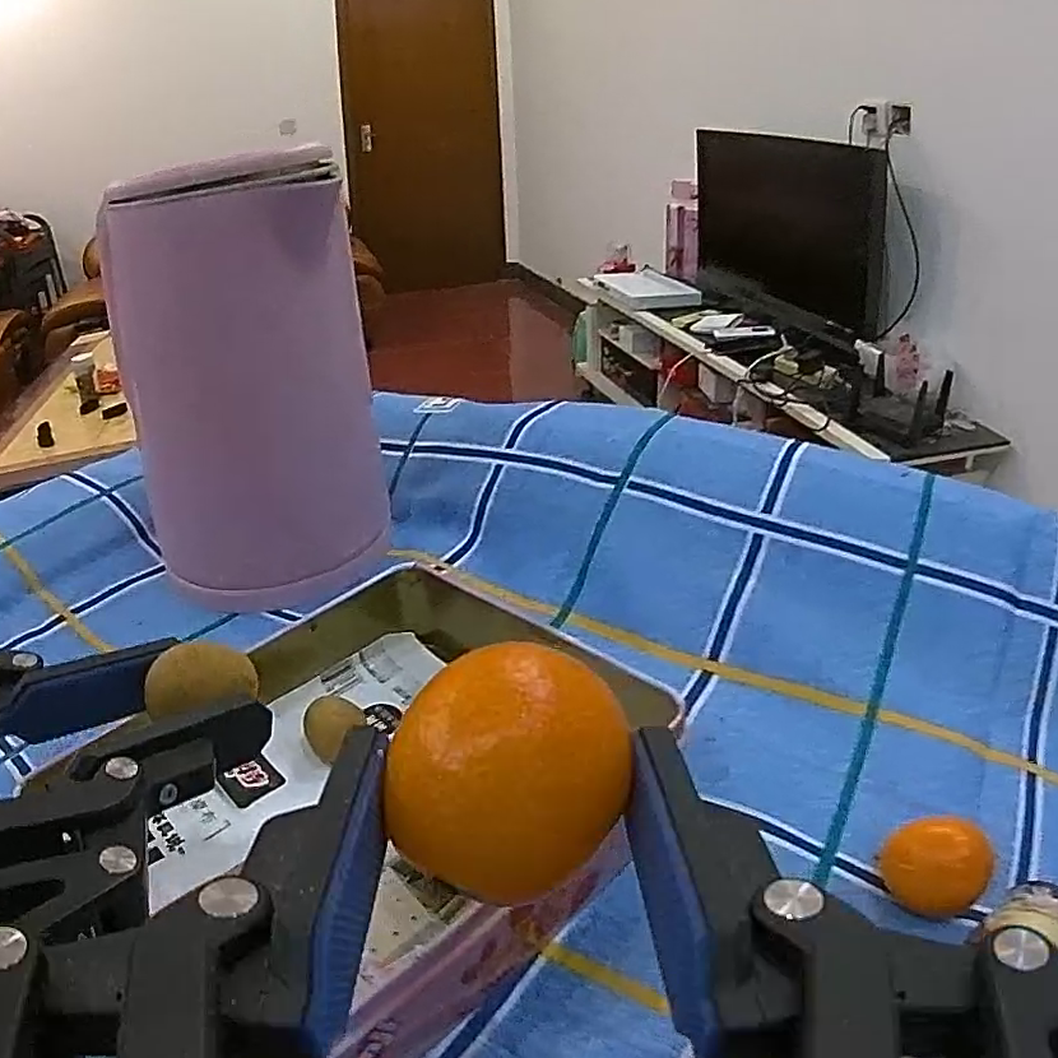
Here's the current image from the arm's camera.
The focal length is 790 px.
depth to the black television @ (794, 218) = 170.2cm
